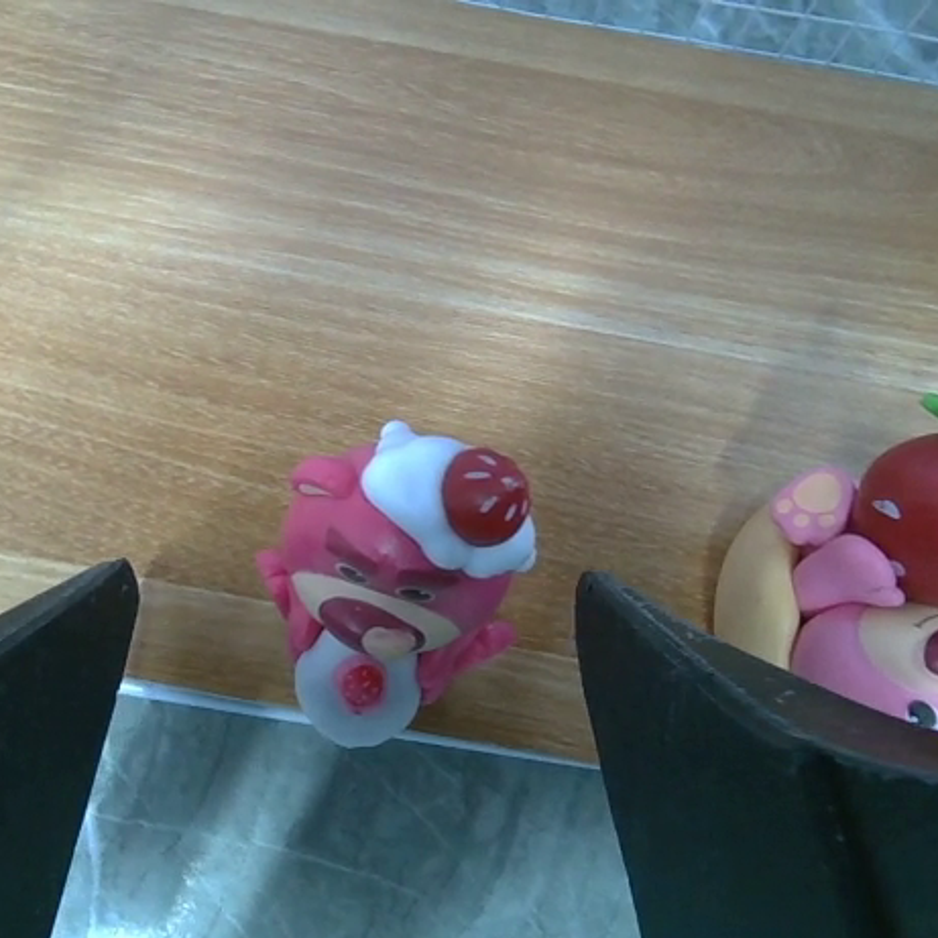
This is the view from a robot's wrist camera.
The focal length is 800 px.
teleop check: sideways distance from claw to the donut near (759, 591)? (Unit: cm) My estimate is 7.7 centimetres to the right.
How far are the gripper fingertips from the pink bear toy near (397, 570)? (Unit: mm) Approximately 38 millimetres.
